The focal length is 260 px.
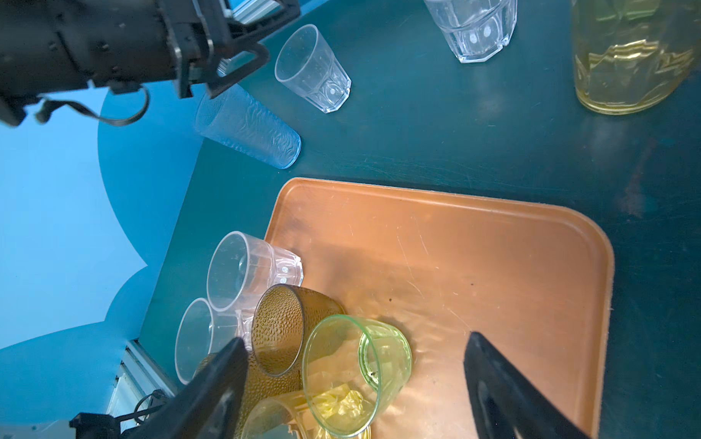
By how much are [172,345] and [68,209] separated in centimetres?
34.3

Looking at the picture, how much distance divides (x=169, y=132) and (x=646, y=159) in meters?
0.831

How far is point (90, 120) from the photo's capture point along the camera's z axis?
538 millimetres

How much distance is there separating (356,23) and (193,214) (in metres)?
0.518

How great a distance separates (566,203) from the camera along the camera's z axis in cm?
20.9

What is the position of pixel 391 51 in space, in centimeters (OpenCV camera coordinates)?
(5.9, -22.9, 36.2)

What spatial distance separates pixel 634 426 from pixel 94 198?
841mm

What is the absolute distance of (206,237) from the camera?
542 millimetres

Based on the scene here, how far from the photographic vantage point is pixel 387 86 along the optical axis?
0.349 meters

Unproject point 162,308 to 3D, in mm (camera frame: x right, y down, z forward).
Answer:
(-411, 179, 577)

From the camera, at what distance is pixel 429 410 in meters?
0.231

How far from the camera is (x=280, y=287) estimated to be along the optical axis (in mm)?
257

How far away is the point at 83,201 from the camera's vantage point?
545 mm

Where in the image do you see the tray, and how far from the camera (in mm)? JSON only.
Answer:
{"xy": [496, 268], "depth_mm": 225}

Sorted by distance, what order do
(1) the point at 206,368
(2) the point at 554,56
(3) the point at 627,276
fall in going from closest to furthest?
(1) the point at 206,368 → (3) the point at 627,276 → (2) the point at 554,56

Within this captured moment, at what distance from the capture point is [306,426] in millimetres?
204

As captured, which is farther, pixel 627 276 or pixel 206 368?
pixel 627 276

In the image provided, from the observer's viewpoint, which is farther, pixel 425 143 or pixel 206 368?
pixel 425 143
